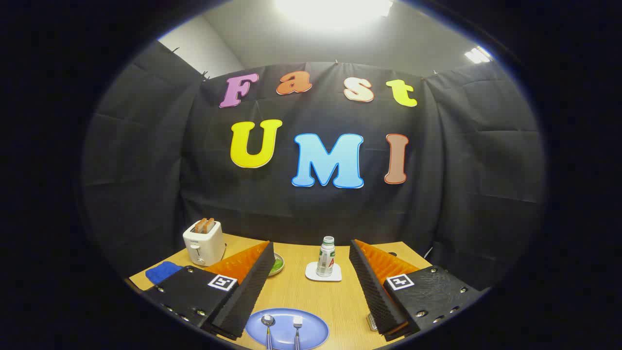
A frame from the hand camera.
Q1. Tell me: the wooden table at <296, 291> or the white coaster at <313, 273>, which is nearer the camera?
Options: the white coaster | the wooden table
A1. the wooden table

Q2. Is the white toaster at <204, 241> nearer the camera than the spot at <299, 139> is?
Options: No | Yes
A2. Yes

Q3. Checking: how far is the white toaster at <204, 241> from the white coaster at <313, 273>?
Options: 27.6 centimeters | 40.2 centimeters | 58.5 centimeters
A3. 40.2 centimeters

